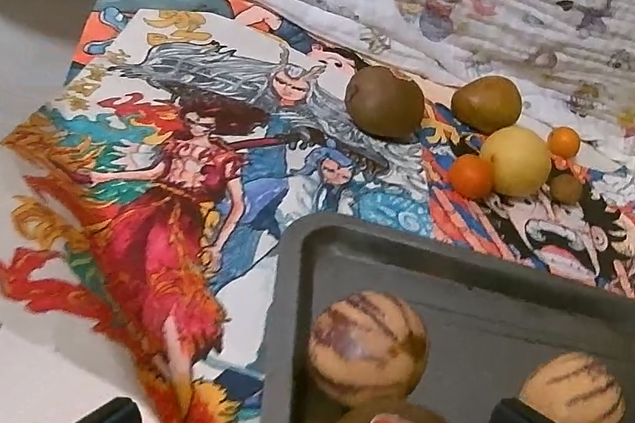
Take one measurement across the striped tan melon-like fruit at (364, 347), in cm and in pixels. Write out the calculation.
Physical size ≈ 4.8 cm
Edges: (308, 357), (426, 338)
Size in pixels = sqrt((426 - 308)^2 + (357 - 338)^2) = 120 px
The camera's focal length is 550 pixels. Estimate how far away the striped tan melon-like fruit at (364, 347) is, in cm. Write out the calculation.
Depth = focal length * physical size / size in pixels = 550 * 4.8 / 120 = 22.0 cm
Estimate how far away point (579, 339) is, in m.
0.323
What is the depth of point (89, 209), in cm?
25.2
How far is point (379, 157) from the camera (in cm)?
39.1
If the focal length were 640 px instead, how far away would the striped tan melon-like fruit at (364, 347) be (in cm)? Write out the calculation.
Depth = focal length * physical size / size in pixels = 640 * 4.8 / 120 = 25.6 cm
